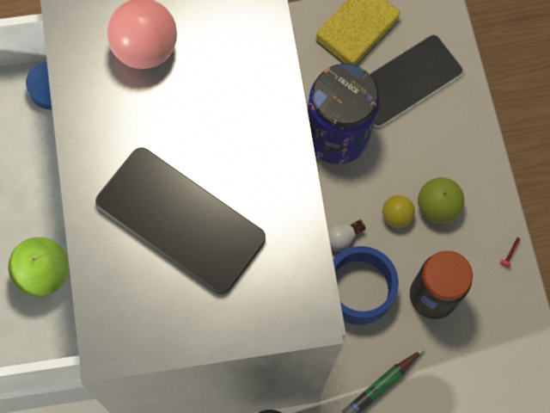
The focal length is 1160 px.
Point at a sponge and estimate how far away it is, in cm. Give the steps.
Position in the image: (357, 29)
Opposite edges: (339, 8), (375, 43)
Span in pixels = sqrt((375 - 339)**2 + (43 - 8)**2) = 50 px
Actual span ~ 7.0 cm
Distance = focal length * actual span / span in pixels = 1160 * 7.0 / 50 = 162.4 cm
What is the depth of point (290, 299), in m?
1.071
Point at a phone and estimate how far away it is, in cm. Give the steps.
Position in the image: (413, 77)
Opposite edges: (392, 57), (421, 102)
Span in pixels = sqrt((421 - 392)**2 + (102 - 57)**2) = 54 px
Actual span ~ 7.4 cm
Distance = focal length * actual span / span in pixels = 1160 * 7.4 / 54 = 159.0 cm
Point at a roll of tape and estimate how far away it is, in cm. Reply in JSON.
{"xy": [384, 268], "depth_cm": 149.0}
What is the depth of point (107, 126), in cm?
111.6
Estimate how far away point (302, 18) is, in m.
1.619
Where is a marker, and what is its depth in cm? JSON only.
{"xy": [381, 385], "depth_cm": 145.6}
